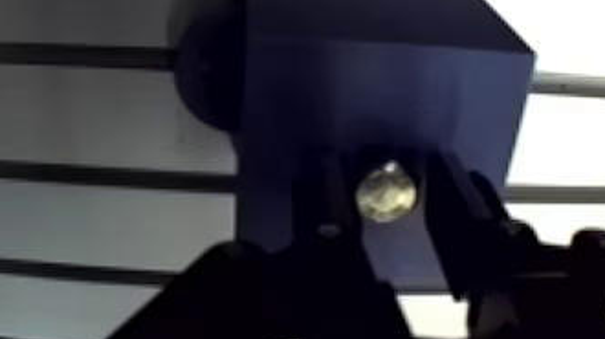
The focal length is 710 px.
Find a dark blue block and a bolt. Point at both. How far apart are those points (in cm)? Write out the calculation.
Dark blue block: pixel (387, 65), depth ≈ 17.1 cm
Bolt: pixel (387, 195), depth ≈ 17.6 cm
Offset in the image plane ≈ 3.3 cm
Depth offset = 17.6 - 17.1 = 0.5 cm
Total distance = √(offset in the image plane² + depth offset²) = √(3.3² + 0.5²) = 3.3 cm
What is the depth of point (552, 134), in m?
0.261
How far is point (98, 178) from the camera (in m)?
0.270
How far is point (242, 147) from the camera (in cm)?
18.1
